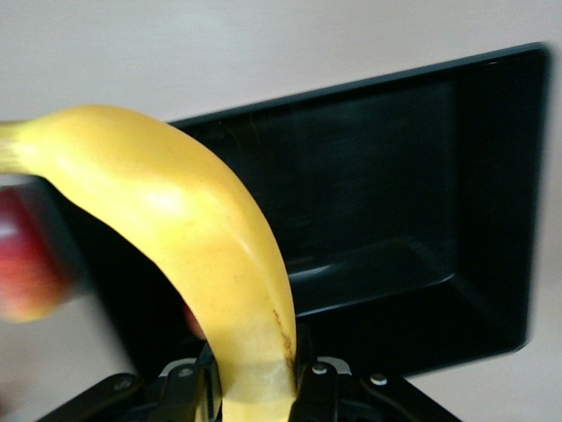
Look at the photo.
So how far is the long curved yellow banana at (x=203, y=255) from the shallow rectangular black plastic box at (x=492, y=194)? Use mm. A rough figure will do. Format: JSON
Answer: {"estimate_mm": 271}
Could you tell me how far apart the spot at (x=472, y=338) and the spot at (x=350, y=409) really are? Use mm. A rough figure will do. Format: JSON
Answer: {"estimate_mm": 251}
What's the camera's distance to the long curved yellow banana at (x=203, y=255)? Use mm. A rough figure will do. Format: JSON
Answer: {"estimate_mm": 106}
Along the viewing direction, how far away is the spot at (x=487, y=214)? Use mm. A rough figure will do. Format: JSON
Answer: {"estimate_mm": 296}
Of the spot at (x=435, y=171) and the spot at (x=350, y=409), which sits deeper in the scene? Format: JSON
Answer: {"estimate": "spot at (x=435, y=171)"}
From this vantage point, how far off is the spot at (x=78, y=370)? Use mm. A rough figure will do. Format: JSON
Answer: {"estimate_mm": 370}
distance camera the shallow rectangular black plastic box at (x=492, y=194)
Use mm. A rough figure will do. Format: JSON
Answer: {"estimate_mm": 285}
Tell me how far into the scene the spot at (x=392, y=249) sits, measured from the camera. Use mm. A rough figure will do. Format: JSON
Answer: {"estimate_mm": 352}
